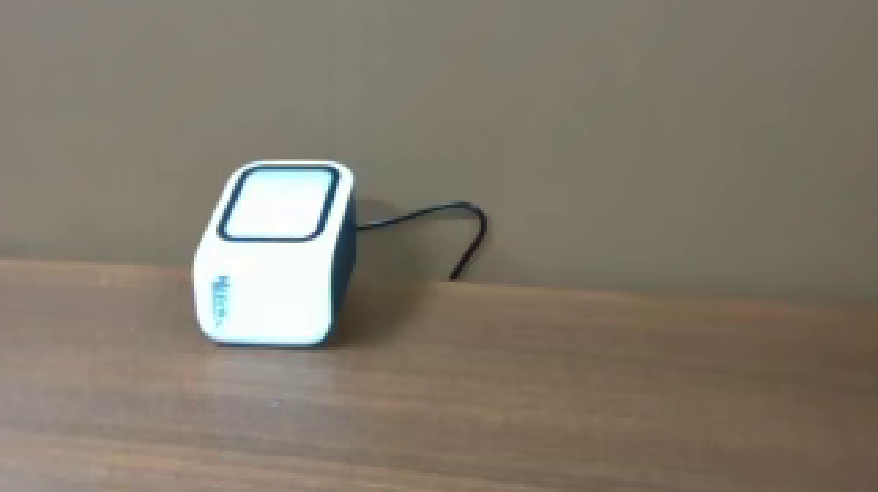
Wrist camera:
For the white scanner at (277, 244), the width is 10.0 cm.
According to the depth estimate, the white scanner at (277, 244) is 55.7 cm from the camera.
